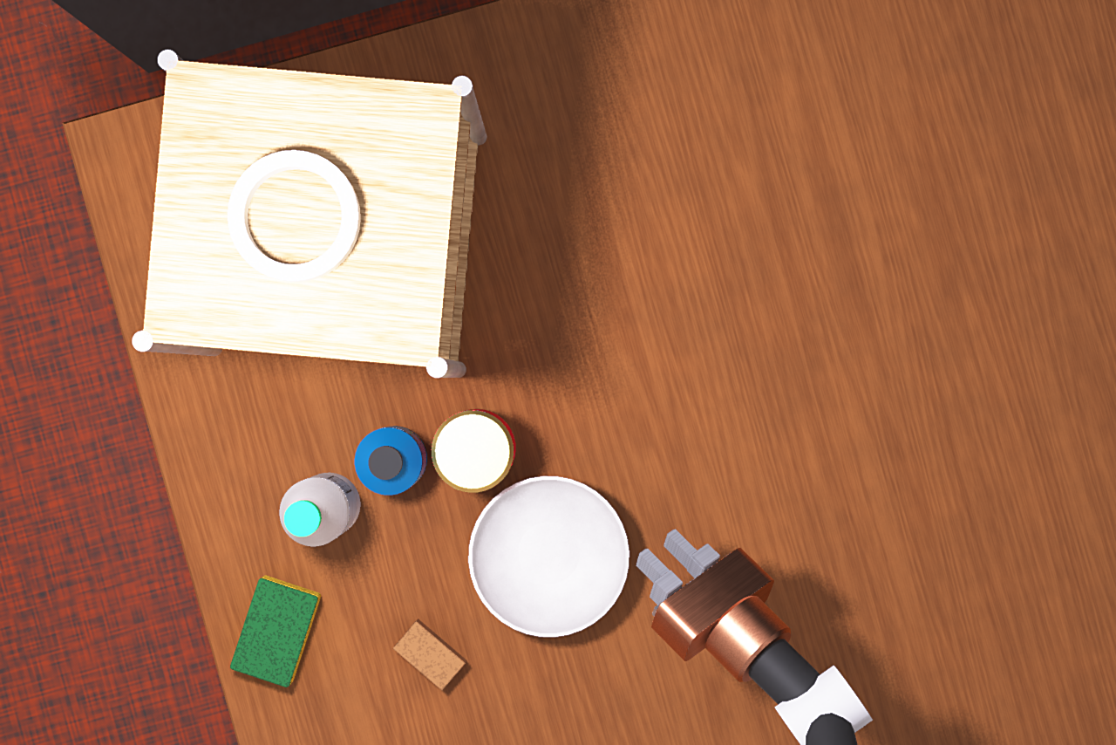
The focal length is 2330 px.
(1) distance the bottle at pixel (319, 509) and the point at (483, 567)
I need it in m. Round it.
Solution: Approximately 0.2m
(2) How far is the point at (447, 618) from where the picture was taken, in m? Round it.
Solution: Approximately 2.2m
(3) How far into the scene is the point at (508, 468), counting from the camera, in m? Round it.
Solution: Approximately 2.1m
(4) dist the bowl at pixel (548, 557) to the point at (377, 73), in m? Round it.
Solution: Approximately 0.5m
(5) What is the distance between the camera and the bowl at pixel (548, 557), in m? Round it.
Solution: Approximately 2.2m
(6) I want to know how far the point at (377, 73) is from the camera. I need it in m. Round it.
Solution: Approximately 2.2m
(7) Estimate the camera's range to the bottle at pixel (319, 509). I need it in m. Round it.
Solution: Approximately 2.0m
